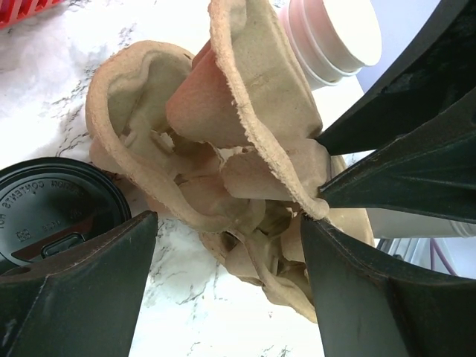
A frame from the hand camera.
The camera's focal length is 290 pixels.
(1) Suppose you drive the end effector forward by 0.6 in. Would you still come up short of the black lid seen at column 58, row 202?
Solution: Yes.
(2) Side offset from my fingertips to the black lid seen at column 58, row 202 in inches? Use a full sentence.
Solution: The lateral shift required before the jaws line up with the black lid seen at column 58, row 202 is 4.5 in to the left.
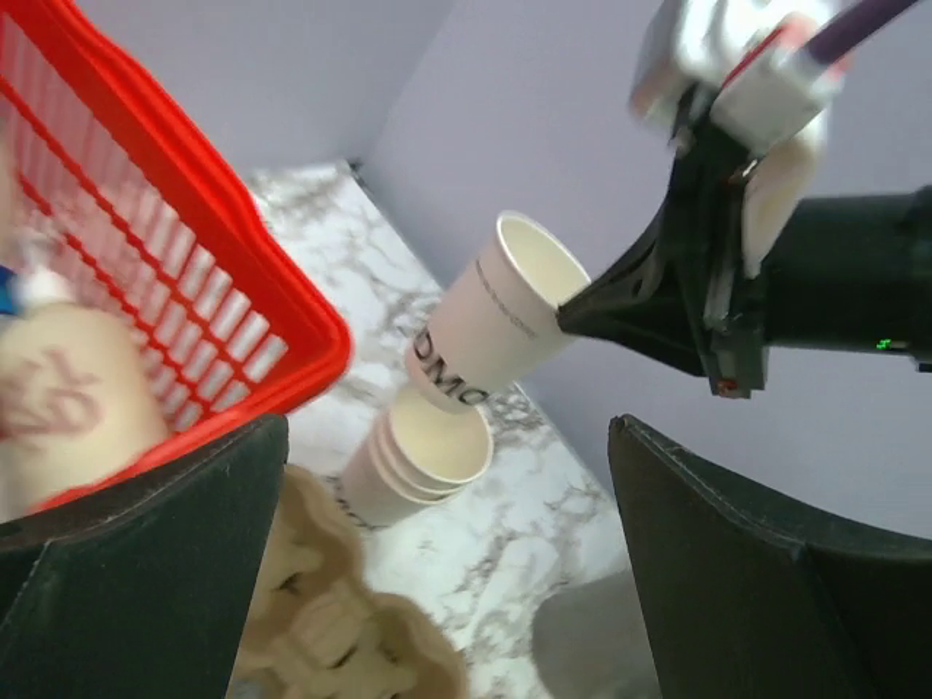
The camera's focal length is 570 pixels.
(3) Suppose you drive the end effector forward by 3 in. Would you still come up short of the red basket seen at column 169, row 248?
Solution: Yes.
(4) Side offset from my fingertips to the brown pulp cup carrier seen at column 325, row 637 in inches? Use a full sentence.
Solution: The lateral shift required before the jaws line up with the brown pulp cup carrier seen at column 325, row 637 is 3.2 in to the left.
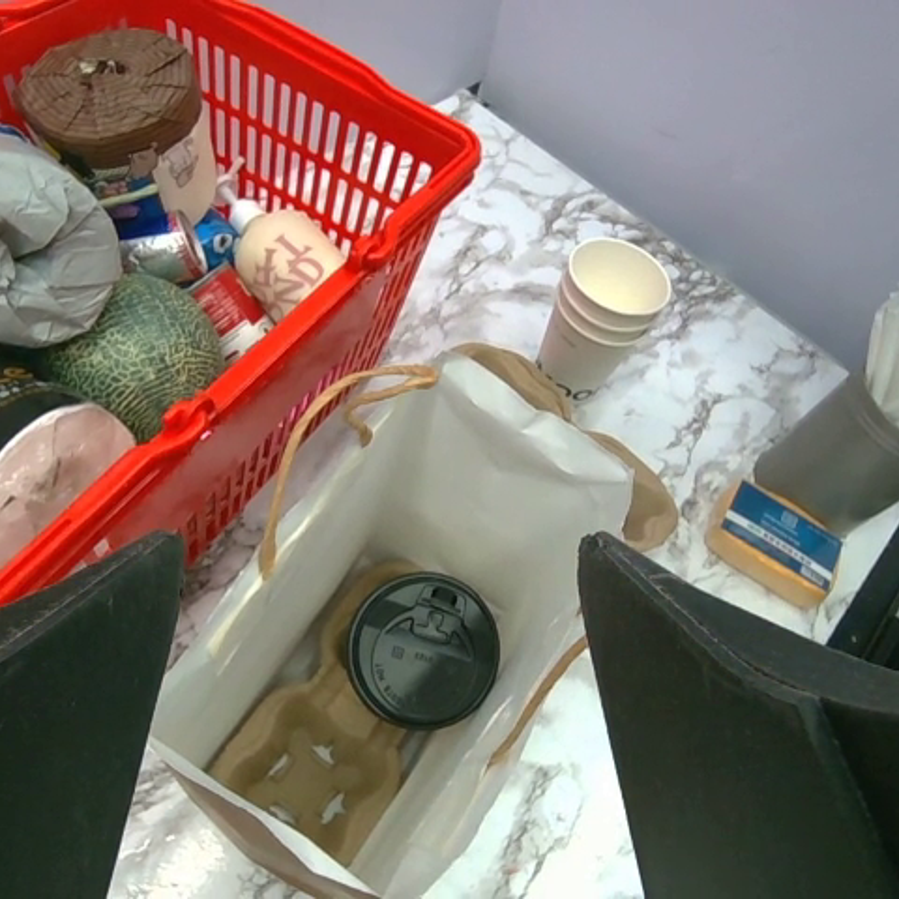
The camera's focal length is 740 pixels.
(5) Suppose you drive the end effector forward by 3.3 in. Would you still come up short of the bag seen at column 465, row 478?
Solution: Yes.
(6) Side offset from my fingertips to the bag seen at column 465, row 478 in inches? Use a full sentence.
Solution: The lateral shift required before the jaws line up with the bag seen at column 465, row 478 is 1.5 in to the right.
